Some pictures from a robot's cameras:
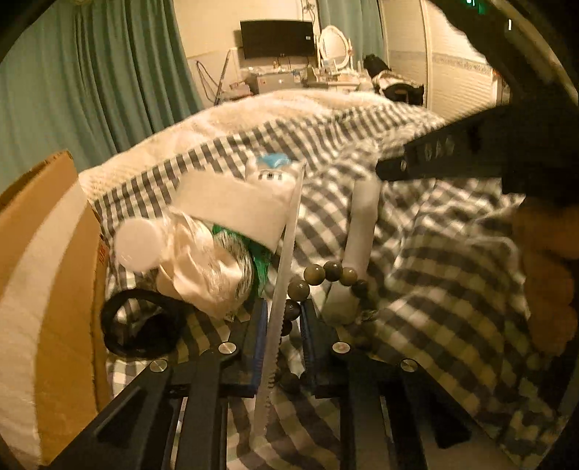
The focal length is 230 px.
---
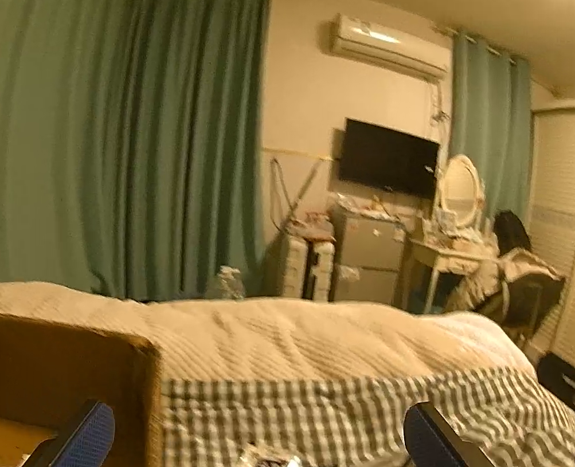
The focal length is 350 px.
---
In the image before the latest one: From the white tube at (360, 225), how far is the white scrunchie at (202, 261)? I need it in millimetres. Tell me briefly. Best guess: 122 mm.
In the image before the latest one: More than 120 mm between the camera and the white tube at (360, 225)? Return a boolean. True
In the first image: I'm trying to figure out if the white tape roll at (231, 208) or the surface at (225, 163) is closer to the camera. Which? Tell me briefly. The white tape roll at (231, 208) is in front.
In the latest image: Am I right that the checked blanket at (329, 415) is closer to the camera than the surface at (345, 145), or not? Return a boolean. True
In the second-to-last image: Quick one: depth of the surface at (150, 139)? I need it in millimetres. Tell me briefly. Looks like 383 mm.
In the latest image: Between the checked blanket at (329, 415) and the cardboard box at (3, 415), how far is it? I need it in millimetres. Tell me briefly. Estimated: 408 mm.
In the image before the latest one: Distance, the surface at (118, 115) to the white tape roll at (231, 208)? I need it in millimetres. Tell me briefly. ~2255 mm
